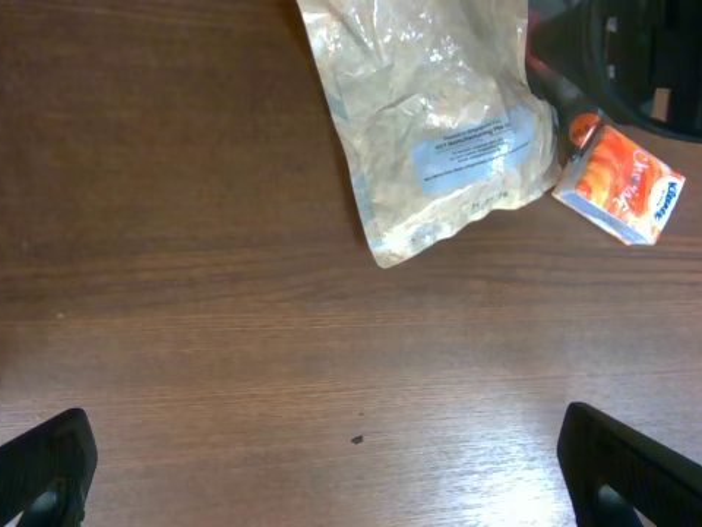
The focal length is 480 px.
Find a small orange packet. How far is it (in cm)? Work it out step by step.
Position in the image: (619, 188)
Edge pixels: (575, 156), (669, 218)
Size in pixels = √((669 - 575)² + (218 - 156)²) = 113 px
True size ≈ 7.9 cm
Depth = focal length · true size / size in pixels = 480 · 7.9 / 113 = 33.6 cm
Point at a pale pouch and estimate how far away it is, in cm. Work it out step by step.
Position in the image: (443, 125)
Edge pixels: (339, 134), (525, 80)
Size in pixels = √((525 - 339)² + (134 - 80)²) = 194 px
True size ≈ 12.6 cm
Depth = focal length · true size / size in pixels = 480 · 12.6 / 194 = 31.2 cm
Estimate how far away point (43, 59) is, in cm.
27.5
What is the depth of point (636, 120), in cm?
22.7
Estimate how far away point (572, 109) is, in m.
0.305
